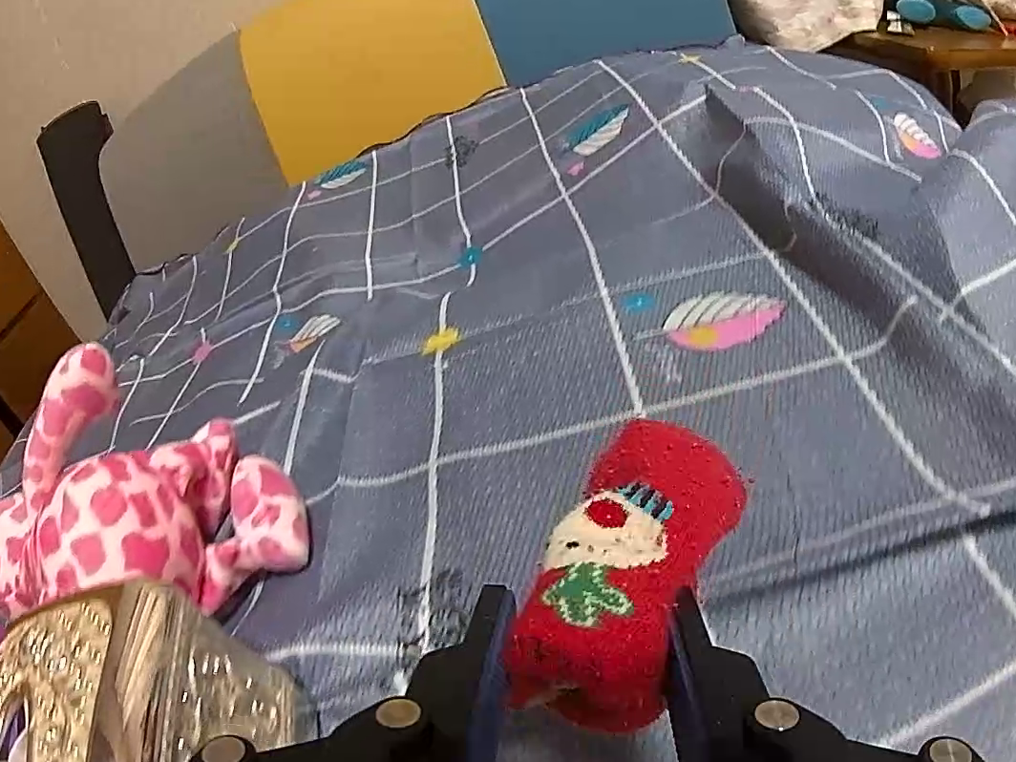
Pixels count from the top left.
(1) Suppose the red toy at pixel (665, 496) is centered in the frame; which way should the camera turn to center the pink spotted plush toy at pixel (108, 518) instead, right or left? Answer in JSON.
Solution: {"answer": "left"}
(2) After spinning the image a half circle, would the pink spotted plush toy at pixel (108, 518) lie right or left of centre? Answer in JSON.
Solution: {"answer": "right"}
